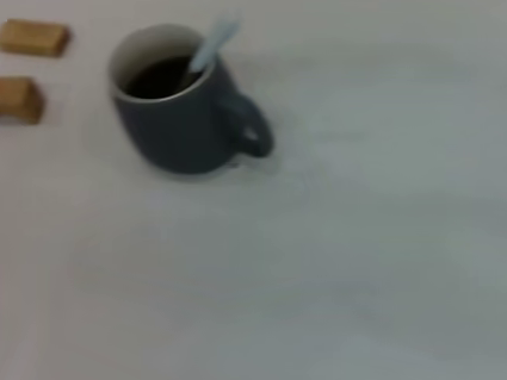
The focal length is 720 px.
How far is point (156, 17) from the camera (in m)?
0.642
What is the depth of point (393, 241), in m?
0.530
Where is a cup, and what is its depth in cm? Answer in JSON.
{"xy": [180, 131], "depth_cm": 51.3}
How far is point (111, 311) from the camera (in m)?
0.516
